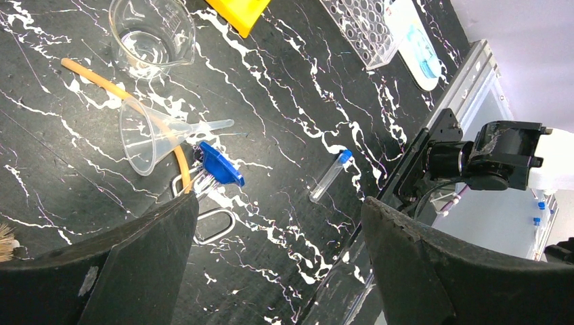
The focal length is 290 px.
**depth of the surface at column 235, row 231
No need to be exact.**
approximately 316 millimetres

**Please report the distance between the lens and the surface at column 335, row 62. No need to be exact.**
approximately 382 millimetres

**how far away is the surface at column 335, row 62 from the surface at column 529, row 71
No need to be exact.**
approximately 454 millimetres

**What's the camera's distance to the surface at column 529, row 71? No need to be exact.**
approximately 563 millimetres

